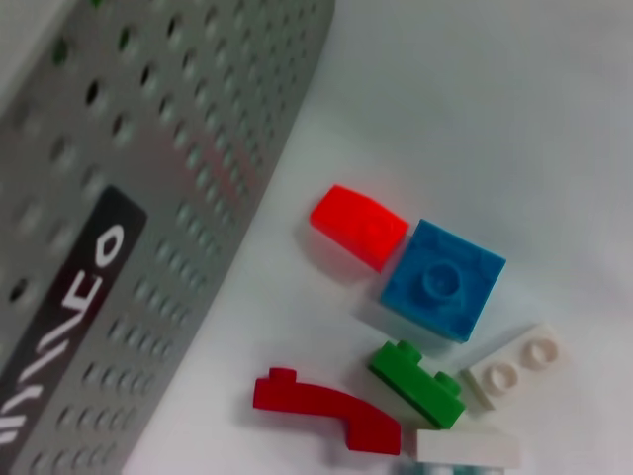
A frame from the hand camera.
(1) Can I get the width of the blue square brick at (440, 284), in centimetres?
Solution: My estimate is 3.1 cm.
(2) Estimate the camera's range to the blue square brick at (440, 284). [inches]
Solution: About 8.1 in from the camera.
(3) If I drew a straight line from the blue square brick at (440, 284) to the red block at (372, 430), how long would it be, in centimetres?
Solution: 5.4 cm
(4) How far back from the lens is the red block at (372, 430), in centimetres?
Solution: The camera is 18.9 cm from the red block at (372, 430).
